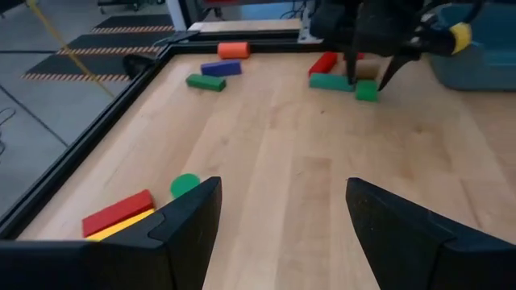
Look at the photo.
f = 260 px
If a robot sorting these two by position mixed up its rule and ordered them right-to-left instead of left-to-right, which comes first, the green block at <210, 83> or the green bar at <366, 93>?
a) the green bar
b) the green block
a
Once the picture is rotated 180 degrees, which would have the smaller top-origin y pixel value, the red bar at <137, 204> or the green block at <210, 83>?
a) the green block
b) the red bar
b
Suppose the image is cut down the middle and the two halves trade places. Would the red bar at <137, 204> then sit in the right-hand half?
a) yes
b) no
a
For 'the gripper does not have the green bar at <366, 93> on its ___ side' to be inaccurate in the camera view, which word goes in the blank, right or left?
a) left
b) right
b
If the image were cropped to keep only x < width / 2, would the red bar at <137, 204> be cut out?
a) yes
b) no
b
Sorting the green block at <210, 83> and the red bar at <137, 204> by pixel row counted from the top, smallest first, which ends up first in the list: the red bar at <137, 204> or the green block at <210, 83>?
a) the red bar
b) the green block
b
